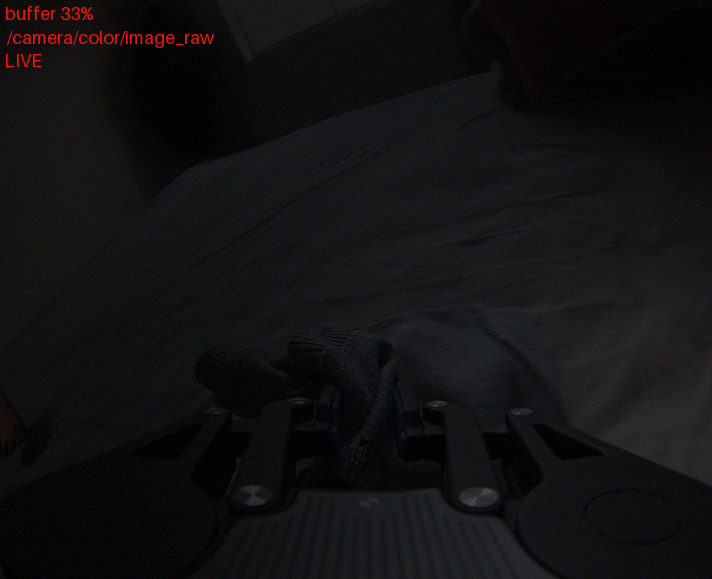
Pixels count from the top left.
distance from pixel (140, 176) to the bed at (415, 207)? Best guess: 224.1 cm.
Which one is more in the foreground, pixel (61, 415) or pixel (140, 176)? Pixel (61, 415) is the nearer one.
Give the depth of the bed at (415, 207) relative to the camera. Close to 46.3 cm.
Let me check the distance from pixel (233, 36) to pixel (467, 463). They're about 282.7 cm apart.
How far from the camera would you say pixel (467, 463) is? Roughly 6.6 cm from the viewpoint.
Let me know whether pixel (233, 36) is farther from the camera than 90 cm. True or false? true
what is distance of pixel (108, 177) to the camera 185.9 cm, roughly.
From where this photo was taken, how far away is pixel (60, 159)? Roughly 154.4 cm.
